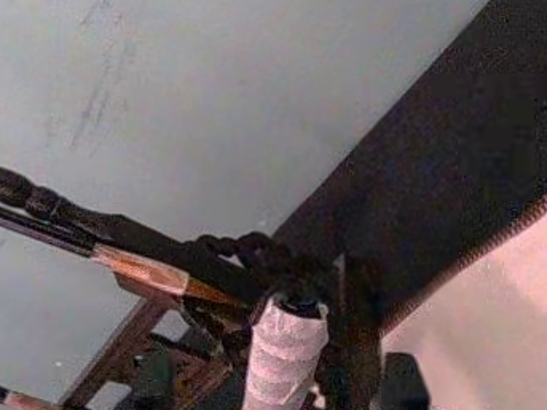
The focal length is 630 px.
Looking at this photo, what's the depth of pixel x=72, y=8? ~0.358 m.
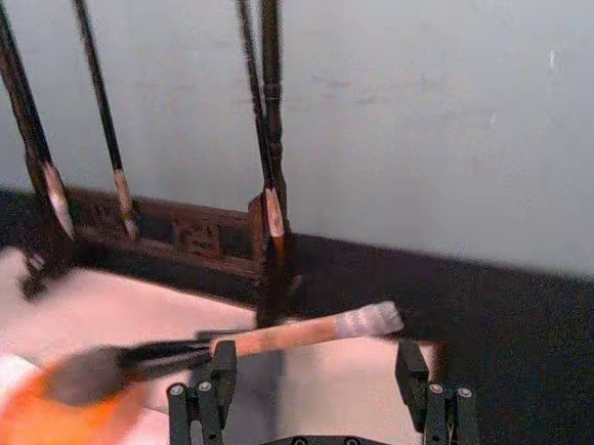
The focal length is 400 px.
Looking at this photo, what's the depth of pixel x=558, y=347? ~0.326 m.
